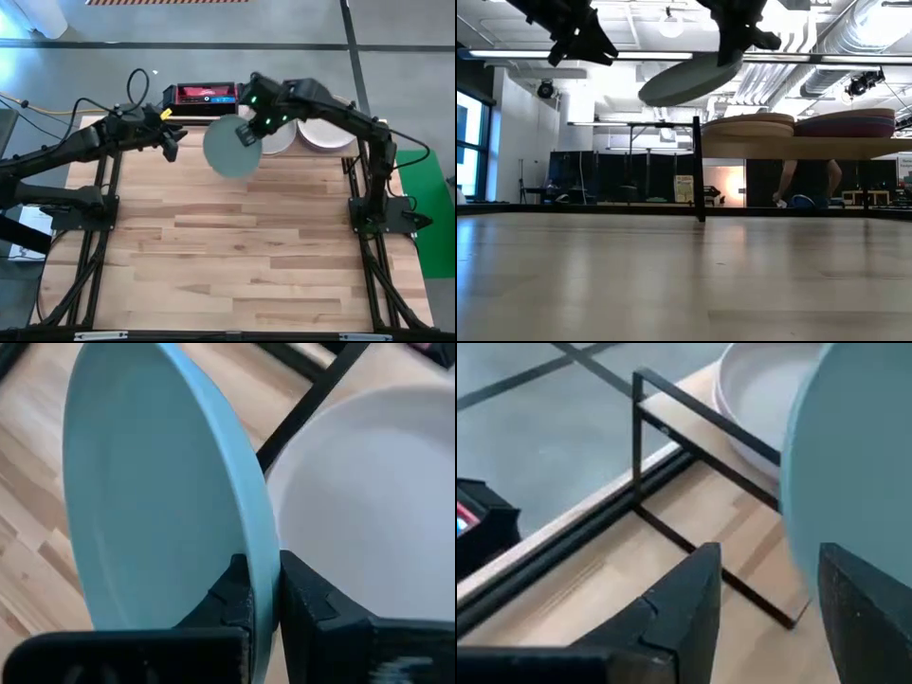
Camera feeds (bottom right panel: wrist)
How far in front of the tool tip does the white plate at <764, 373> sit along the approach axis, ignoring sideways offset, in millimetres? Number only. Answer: 315
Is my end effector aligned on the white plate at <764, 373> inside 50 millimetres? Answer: Yes.
